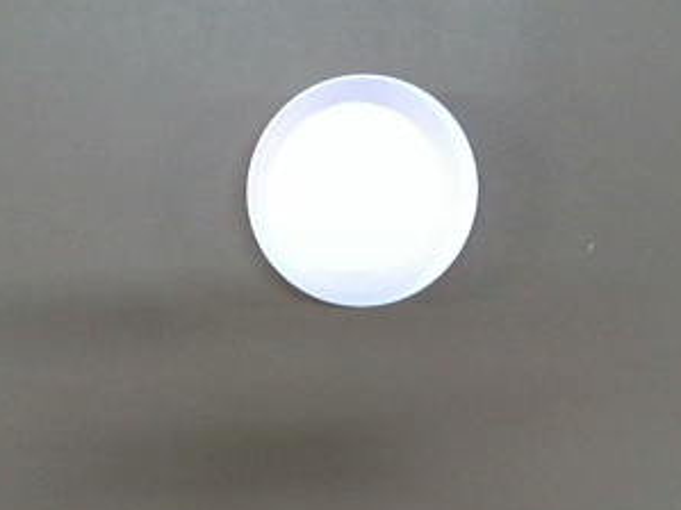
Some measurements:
Question: How far away does the point at 356,133 sit from the point where this was shot in centimetres? Return JSON.
Answer: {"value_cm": 49.3}

Question: Estimate how far the point at 625,388 lies from the point at 140,358 in the physical scene. Give it in centimetres. Return JSON.
Answer: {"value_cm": 29.0}

Question: Please report the distance between the lens and the point at 174,96. Give it in centimetres. Return JSON.
Answer: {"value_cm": 48.8}

Question: Camera distance of the point at 568,365 in centimetres? Return JSON.
Answer: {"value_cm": 53.2}

Question: Quick one: depth of the point at 140,358 in centimetres? Return JSON.
Answer: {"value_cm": 50.8}

Question: What depth would a depth sensor at the camera report for the point at 509,153 in centimetres? Return JSON.
Answer: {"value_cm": 51.0}

Question: Measure how far the point at 356,133 and the point at 568,365 are from each other. Give it in centimetres. Return JSON.
Answer: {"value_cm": 18.7}

Question: Guess how far the point at 308,192 is from the lens. Give it in centimetres. Return JSON.
Answer: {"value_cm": 49.3}

